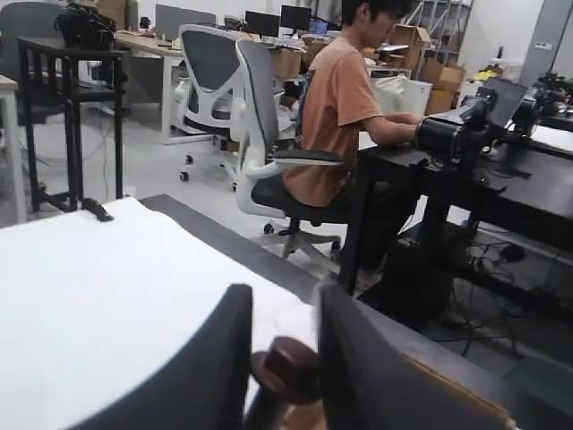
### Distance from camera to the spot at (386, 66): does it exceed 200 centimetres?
Yes.

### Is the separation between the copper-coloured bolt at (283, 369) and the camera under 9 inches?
Yes.

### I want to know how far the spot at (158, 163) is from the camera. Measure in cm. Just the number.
317.5

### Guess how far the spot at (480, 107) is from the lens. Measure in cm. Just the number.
112.4

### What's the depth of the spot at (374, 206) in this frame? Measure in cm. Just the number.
153.2

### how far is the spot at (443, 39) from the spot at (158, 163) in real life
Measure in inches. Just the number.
158.8

